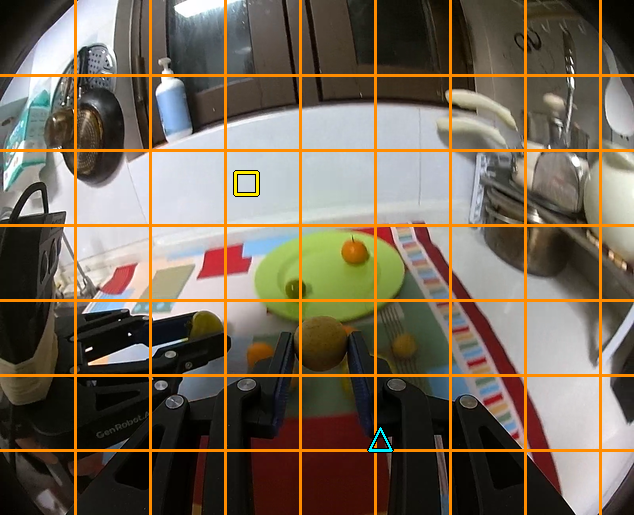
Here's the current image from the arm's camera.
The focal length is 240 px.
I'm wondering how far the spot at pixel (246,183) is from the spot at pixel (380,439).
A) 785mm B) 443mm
B)
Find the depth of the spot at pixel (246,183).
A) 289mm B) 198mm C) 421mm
C)
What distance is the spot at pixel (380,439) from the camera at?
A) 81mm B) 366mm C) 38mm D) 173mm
D)
